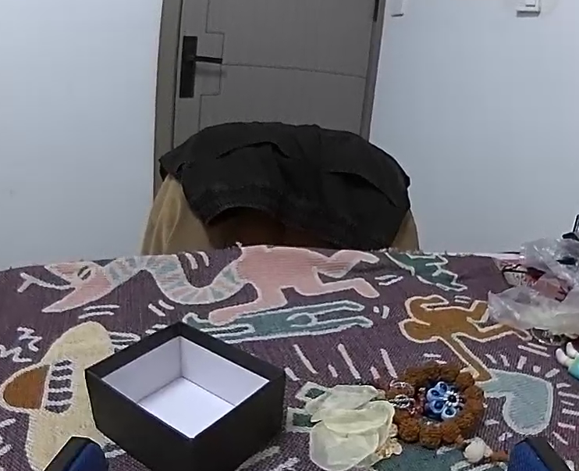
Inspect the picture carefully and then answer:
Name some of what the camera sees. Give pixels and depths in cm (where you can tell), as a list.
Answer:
- cream fabric pouch (350, 435): 34.2 cm
- brown bead bracelet (439, 403)
- open black box (188, 409): 38.4 cm

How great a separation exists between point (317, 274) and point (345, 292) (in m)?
0.06

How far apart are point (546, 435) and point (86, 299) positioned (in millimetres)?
536

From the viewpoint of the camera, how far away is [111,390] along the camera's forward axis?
31.1 cm

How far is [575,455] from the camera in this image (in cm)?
34.4

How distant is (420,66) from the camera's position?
166.6 centimetres

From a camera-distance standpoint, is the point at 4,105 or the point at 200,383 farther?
the point at 4,105

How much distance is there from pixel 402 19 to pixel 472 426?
1753 millimetres

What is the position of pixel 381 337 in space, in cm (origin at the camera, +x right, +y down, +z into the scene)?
(10.5, 11.4, 52.9)

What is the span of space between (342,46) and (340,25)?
9.2 cm

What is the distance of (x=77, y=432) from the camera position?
339 millimetres

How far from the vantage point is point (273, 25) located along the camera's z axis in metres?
1.77

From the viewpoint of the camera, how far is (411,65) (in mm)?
1720

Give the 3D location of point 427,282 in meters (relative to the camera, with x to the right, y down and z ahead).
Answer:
(0.201, 0.066, 0.679)

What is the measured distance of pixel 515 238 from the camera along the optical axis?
49.55 inches

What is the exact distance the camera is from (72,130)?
1.66 meters

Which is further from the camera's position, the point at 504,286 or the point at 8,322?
the point at 504,286

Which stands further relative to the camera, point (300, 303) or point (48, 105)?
point (48, 105)
